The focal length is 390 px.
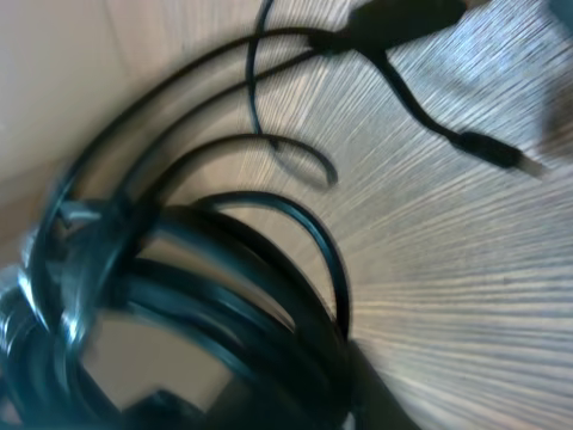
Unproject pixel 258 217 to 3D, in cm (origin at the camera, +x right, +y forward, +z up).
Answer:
(-3.3, 46.6, -0.4)

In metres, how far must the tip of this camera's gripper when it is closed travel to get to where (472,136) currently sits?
0.10

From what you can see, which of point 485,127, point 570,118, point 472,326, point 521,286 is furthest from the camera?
point 472,326

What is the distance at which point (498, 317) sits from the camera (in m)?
0.18

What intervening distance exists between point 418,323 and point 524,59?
0.19 metres

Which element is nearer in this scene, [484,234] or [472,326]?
[484,234]

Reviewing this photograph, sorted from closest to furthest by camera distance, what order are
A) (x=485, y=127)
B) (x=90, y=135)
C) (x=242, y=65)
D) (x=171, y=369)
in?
(x=485, y=127)
(x=242, y=65)
(x=171, y=369)
(x=90, y=135)

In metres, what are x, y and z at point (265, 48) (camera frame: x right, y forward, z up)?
(-0.013, 0.245, 0.105)

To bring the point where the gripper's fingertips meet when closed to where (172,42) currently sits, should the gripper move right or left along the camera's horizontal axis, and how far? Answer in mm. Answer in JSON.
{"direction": "left", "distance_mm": 123}

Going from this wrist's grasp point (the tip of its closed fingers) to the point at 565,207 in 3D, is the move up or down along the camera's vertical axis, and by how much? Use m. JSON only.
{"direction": "up", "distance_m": 0.037}

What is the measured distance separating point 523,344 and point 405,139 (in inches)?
4.44

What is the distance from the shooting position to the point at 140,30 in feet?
1.64

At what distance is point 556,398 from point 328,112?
0.605 ft

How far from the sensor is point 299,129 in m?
0.26

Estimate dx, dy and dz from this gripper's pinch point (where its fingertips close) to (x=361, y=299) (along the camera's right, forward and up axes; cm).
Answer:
(5.8, 22.9, -3.7)

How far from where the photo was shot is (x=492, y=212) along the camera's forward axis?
0.15 m

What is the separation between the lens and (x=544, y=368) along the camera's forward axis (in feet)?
0.56

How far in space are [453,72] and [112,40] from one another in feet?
2.25

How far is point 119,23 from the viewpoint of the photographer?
1.920 ft

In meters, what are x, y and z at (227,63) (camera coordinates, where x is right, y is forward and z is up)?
(-0.047, 0.310, 0.120)

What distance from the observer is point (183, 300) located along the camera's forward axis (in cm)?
9.5

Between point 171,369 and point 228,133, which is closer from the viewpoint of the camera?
point 228,133

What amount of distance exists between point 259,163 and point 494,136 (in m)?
0.26

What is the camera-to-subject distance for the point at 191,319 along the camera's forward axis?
0.09 meters

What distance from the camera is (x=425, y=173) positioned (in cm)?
17.5

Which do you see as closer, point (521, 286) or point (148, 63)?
point (521, 286)

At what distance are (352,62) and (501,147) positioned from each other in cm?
8.1
